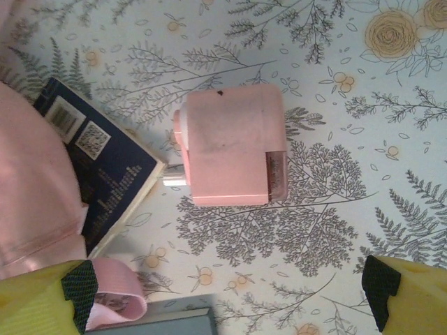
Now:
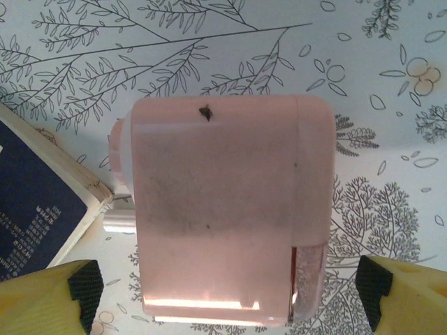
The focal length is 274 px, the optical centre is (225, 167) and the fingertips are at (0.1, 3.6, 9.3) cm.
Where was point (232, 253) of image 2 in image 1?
[236, 158]
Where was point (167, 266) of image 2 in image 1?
[204, 169]
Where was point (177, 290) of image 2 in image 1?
[210, 183]
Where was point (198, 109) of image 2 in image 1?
[217, 91]
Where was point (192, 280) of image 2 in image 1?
[217, 176]
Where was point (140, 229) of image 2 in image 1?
[191, 150]
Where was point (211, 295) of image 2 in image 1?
[227, 184]
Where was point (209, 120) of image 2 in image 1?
[221, 96]
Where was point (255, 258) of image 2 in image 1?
[247, 160]
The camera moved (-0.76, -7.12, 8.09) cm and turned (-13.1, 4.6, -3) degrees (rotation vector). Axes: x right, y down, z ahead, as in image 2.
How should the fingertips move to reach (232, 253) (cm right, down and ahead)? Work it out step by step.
Same point in image 1: (236, 158)
Lens distortion: small
Without the rotation = (236, 158) rotated by (13.1, -4.6, 3) degrees = (216, 94)
Parallax in y = 94 - 253 = -159 px
Pixels from centre = 94 - 167 = -73 px
Depth = (focal length · move down - pixels from centre · move ahead) / parallax = (274 · (-7.12) - (-73) · 8.09) / (-159) = (-1950.88 - (-590.57)) / (-159) = -1360.31 / (-159) = 8.6 cm
Right of the camera = (x - centre x) · depth / focal length = (232 - 225) · 8.6 / 274 = 0.2 cm
Down from the camera = (y - centre y) · depth / focal length = (253 - 167) · 8.6 / 274 = 2.7 cm
Offset = (right, down, depth) - fingertips = (0.2, 2.7, 8.6) - (0.1, 3.6, 9.3) = (0.1, -0.9, -0.7) cm
If I closed now, would that point be between the fingertips? maybe
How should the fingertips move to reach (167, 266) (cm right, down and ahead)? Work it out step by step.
Same point in image 1: (204, 169)
Lens distortion: small
Without the rotation = (204, 169) rotated by (13.1, -4.6, 3) degrees = (182, 103)
Parallax in y = 103 - 266 = -163 px
Pixels from centre = 103 - 167 = -64 px
Depth = (focal length · move down - pixels from centre · move ahead) / parallax = (274 · (-7.12) - (-64) · 8.09) / (-163) = (-1950.88 - (-517.76)) / (-163) = -1433.12 / (-163) = 8.8 cm
Right of the camera = (x - centre x) · depth / focal length = (167 - 225) · 8.8 / 274 = -1.9 cm
Down from the camera = (y - centre y) · depth / focal length = (266 - 167) · 8.8 / 274 = 3.2 cm
Offset = (right, down, depth) - fingertips = (-1.9, 3.2, 8.8) - (0.1, 3.6, 9.3) = (-2.0, -0.4, -0.5) cm
If I closed now, would that point be between the fingertips? yes
